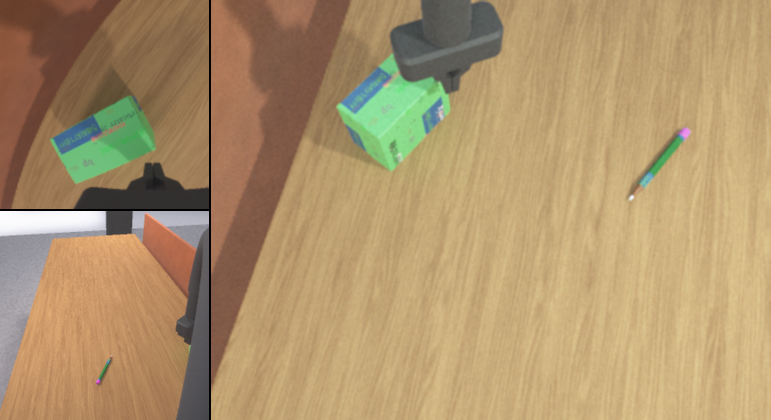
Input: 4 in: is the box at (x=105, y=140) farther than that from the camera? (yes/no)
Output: yes
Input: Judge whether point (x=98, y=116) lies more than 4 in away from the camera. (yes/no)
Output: yes
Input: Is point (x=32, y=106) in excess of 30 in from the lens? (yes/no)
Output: no
